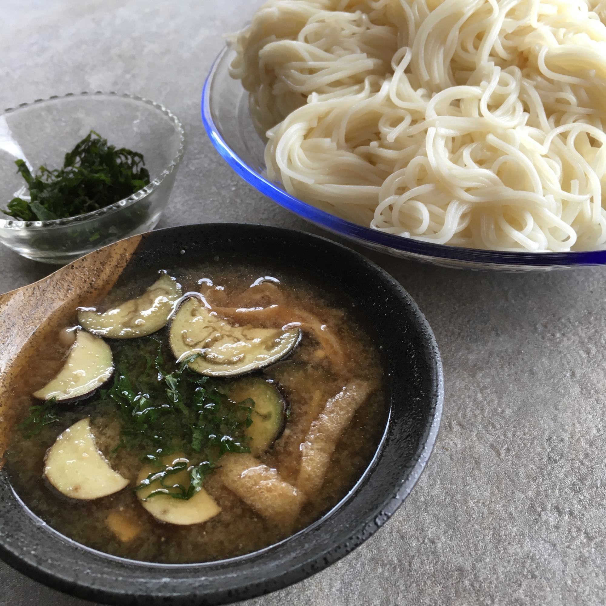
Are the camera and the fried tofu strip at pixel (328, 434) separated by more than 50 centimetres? No
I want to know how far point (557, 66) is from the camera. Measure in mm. 340 millimetres
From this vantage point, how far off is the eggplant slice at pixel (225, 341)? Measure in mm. 288 millimetres
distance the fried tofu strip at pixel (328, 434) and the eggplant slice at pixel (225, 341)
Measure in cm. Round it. 5 centimetres
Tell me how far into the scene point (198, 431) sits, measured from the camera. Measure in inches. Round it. 10 inches
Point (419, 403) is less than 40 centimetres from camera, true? Yes
